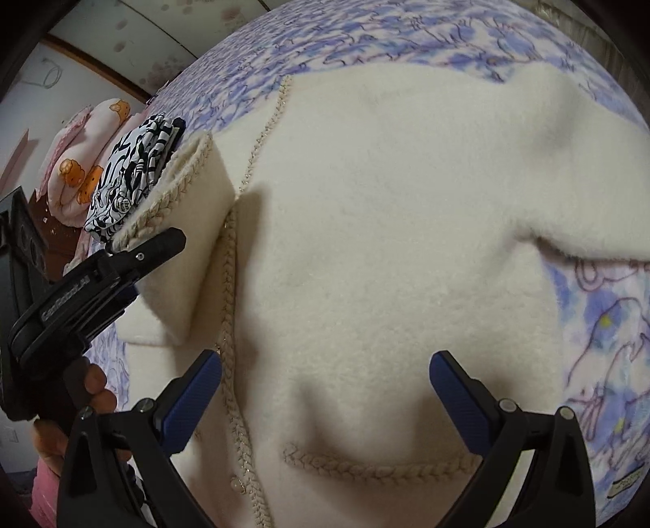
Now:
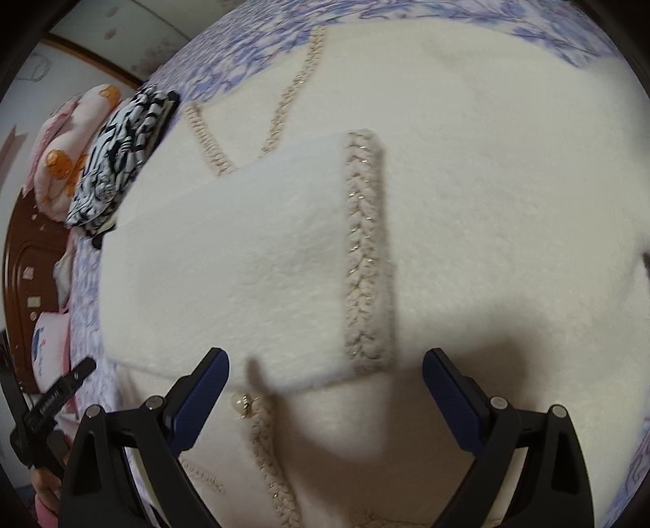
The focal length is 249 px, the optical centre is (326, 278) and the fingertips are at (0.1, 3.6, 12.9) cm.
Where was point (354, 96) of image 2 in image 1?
[301, 142]
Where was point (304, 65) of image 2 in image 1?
[274, 112]
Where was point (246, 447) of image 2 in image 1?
[219, 397]
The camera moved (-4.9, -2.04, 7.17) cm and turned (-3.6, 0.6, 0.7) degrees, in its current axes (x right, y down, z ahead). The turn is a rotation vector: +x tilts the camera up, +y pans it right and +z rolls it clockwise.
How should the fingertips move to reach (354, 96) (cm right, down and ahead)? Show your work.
Match in image 1: (301, 142)
Lens distortion: too large to triangulate
Depth ≈ 14.4 cm
Right of the camera ≈ 2.0 cm
Down from the camera ≈ -13.2 cm
Offset = (right, down, depth) - fingertips = (2.0, -13.2, 14.4) - (0.1, 3.6, 12.9) = (1.9, -16.8, 1.5) cm
If I closed now, would that point be between the fingertips? no
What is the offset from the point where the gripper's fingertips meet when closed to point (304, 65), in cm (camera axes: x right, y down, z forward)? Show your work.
Match in image 1: (274, 112)
Lens distortion: too large to triangulate
Depth ≈ 17.3 cm
Right of the camera ≈ -2.1 cm
Down from the camera ≈ -20.6 cm
Offset = (right, down, depth) - fingertips = (-2.1, -20.6, 17.3) - (0.1, 3.6, 12.9) = (-2.2, -24.2, 4.4) cm
If I closed now, would that point be between the fingertips? no
